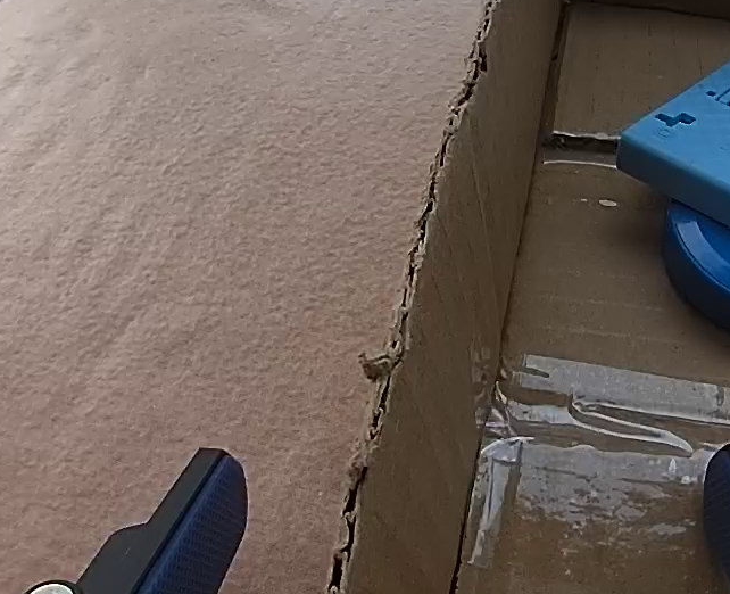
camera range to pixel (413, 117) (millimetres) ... 198
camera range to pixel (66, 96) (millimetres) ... 242
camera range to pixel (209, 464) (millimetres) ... 109
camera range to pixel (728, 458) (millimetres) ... 100
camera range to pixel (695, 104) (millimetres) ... 154
